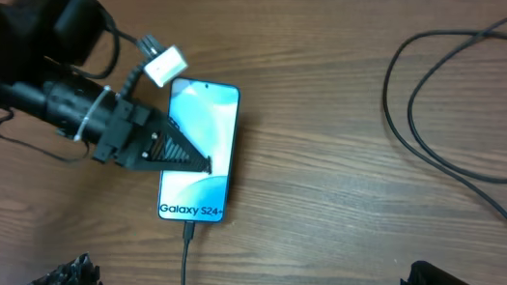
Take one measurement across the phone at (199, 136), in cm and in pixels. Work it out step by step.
Real span: about 15.5 cm
Opposite edges: (190, 219), (206, 82)
Span in pixels = sqrt((206 - 190)^2 + (219 - 82)^2) = 138 px
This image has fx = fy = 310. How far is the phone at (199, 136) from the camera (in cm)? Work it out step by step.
Depth = focal length * real span / span in pixels = 310 * 15.5 / 138 = 34.8 cm
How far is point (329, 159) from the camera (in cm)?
39.5
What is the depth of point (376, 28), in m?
0.424
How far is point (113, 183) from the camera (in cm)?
45.5
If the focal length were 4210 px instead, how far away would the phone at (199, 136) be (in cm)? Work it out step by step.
Depth = focal length * real span / span in pixels = 4210 * 15.5 / 138 = 472.9 cm
